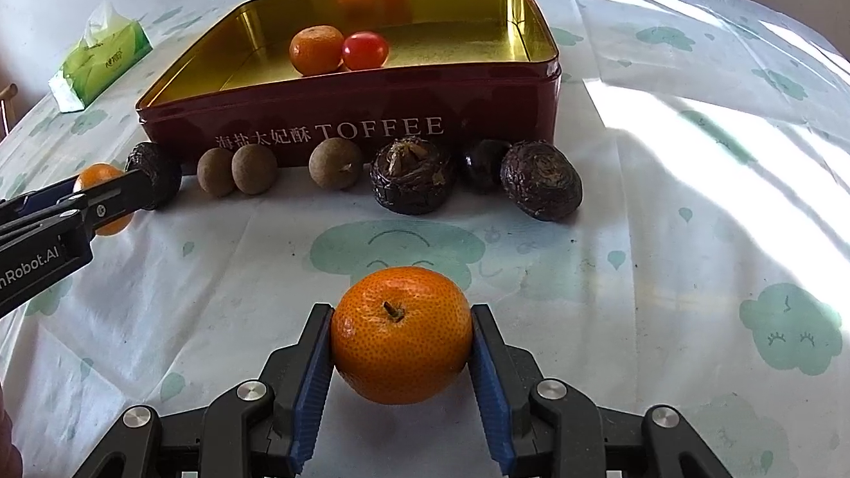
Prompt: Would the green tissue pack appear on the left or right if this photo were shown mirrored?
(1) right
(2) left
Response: 1

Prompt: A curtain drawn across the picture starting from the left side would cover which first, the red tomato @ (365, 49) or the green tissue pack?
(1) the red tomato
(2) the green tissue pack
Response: 2

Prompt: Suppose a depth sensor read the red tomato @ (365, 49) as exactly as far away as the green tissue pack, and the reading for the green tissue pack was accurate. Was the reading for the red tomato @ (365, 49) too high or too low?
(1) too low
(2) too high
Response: 2

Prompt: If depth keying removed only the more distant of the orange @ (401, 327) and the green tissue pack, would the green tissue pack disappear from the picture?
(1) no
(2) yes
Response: 2

